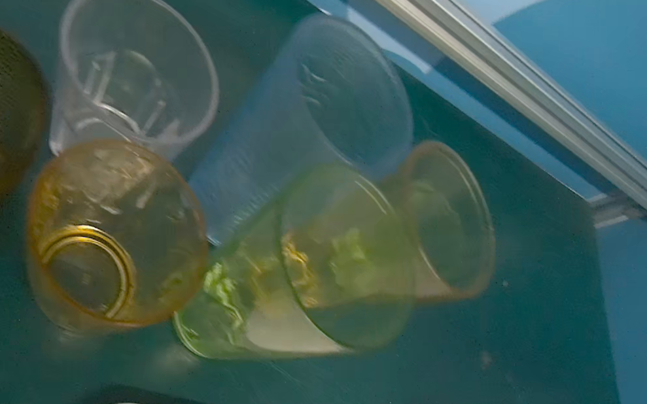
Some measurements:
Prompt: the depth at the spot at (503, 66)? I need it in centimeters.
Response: 54.8 cm

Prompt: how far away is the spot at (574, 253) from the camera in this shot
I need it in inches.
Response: 28.2 in

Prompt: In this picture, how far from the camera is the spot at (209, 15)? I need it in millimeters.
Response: 394 mm

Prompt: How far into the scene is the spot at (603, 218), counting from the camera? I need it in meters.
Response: 0.802 m

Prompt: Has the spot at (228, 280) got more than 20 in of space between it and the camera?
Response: no

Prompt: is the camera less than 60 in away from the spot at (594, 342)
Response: yes

